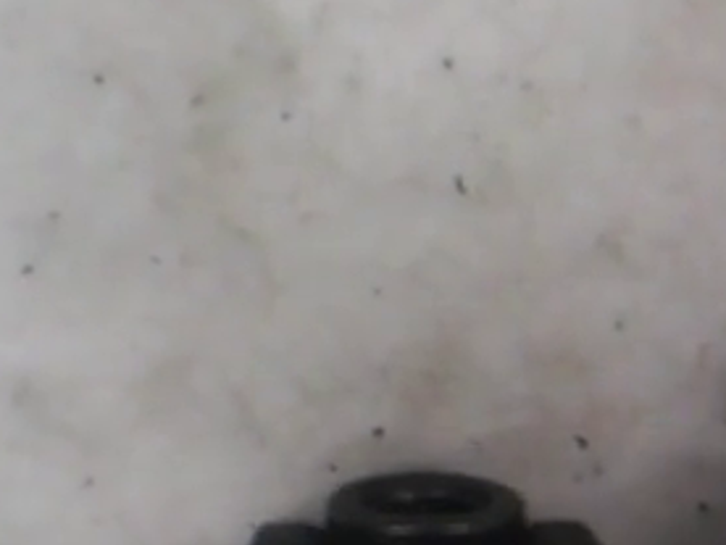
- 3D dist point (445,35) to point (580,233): 1 in
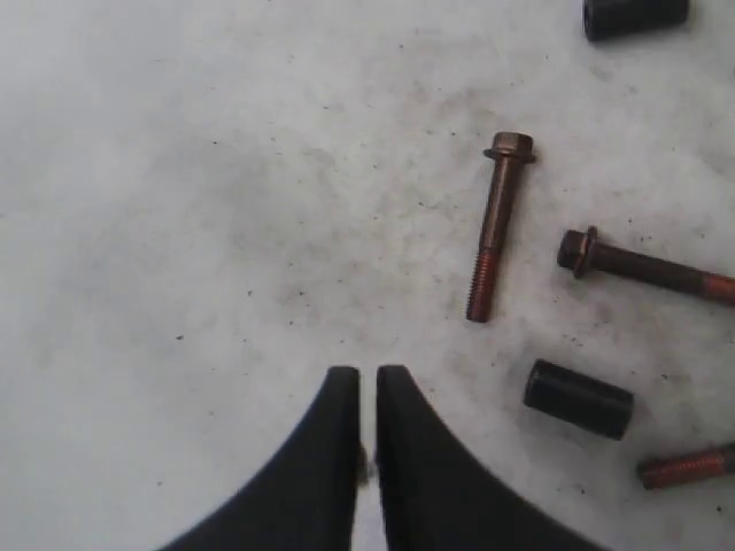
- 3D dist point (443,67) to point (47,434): 10 in
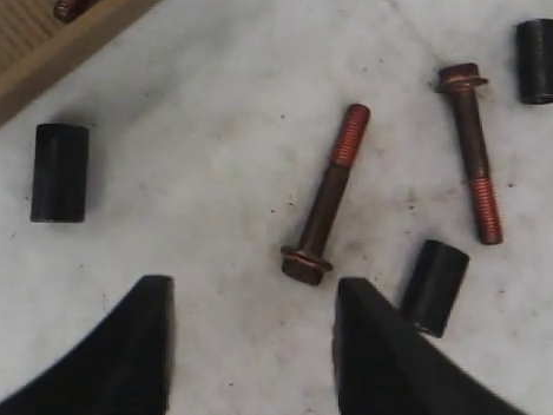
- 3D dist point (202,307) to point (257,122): 3 in
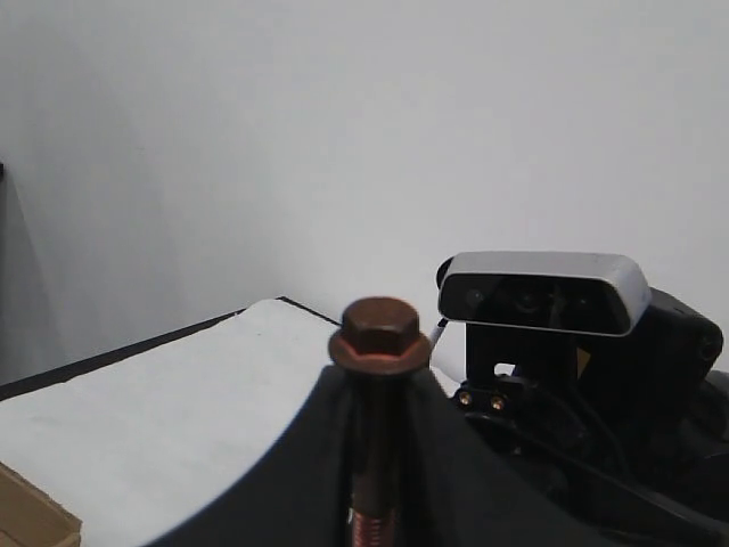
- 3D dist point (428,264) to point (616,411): 22 in
